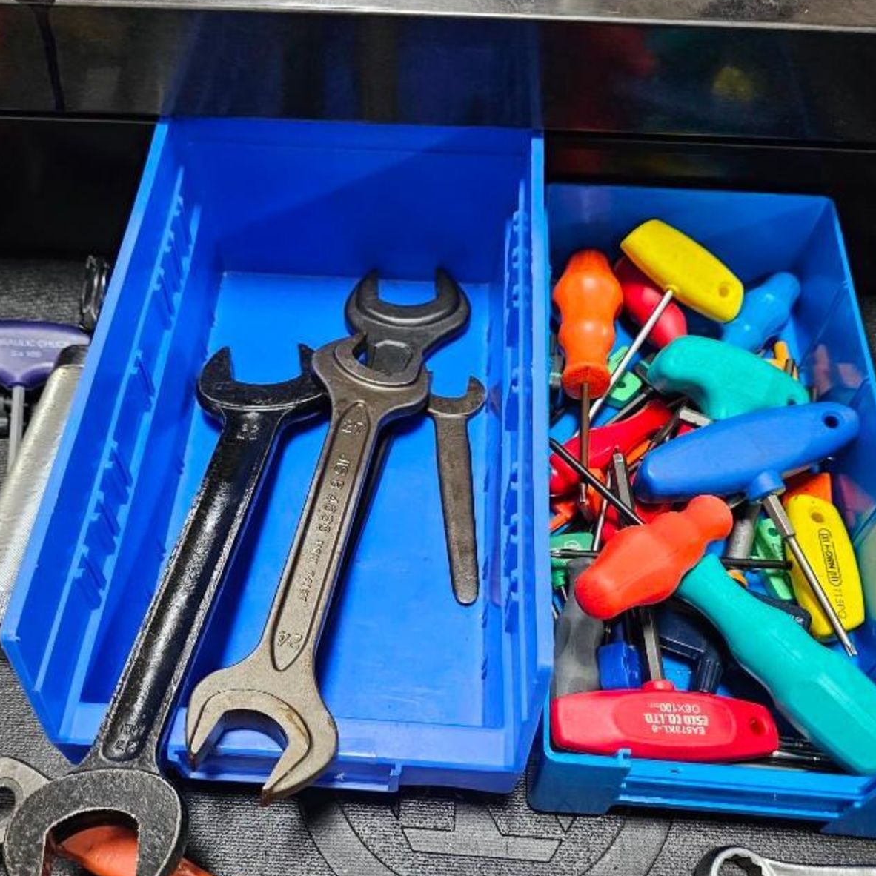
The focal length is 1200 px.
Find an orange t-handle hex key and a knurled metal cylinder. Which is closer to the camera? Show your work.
Orange t-handle hex key: pixel (586, 330), depth ≈ 47.2 cm
Knurled metal cylinder: pixel (12, 518), depth ≈ 42.6 cm
Comparison: 42.6 < 47.2
Closer to the camera: knurled metal cylinder
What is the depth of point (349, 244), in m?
0.512
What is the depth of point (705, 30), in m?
0.411
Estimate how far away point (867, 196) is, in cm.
47.6
